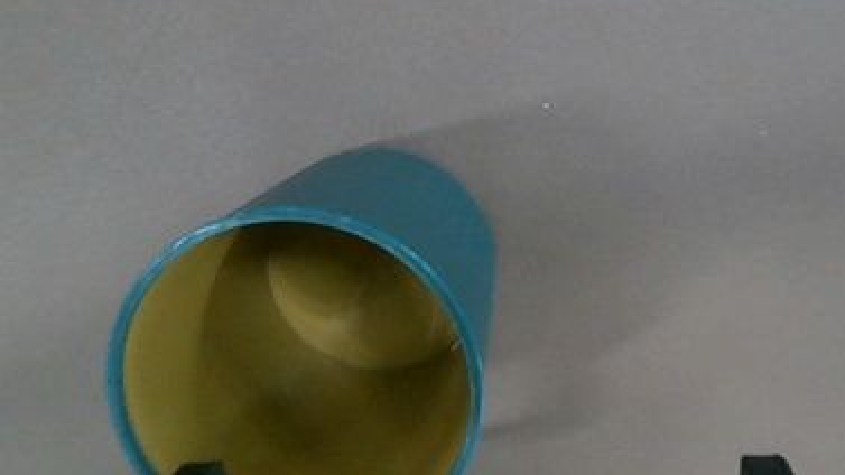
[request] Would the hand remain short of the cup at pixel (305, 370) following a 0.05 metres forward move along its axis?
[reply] yes
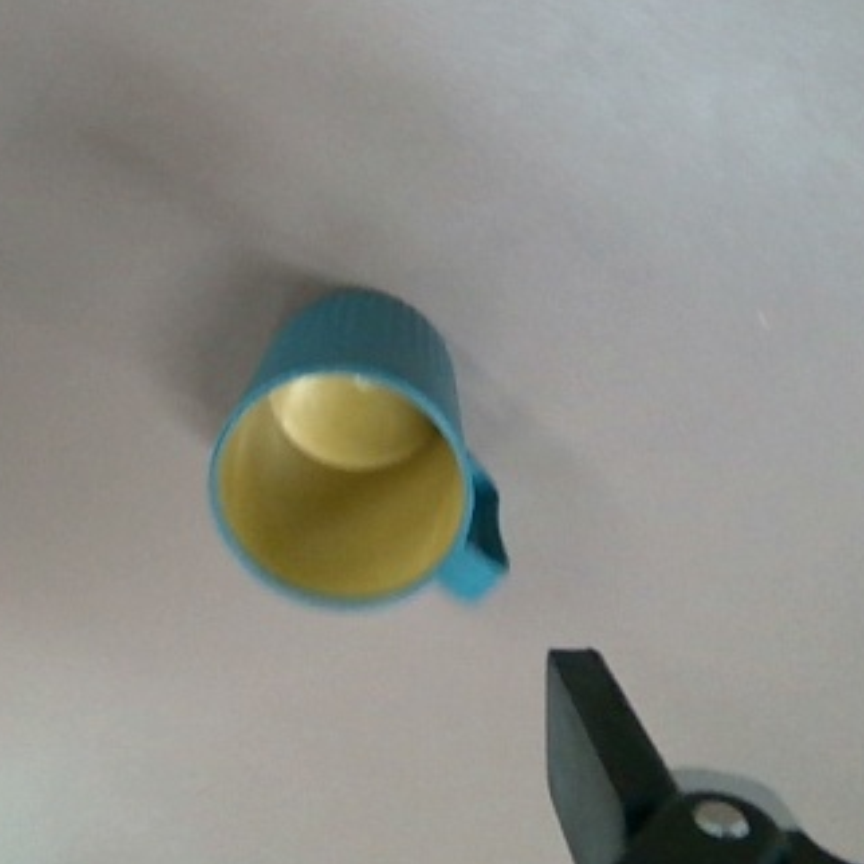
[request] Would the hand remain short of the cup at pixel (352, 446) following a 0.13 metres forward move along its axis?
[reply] yes
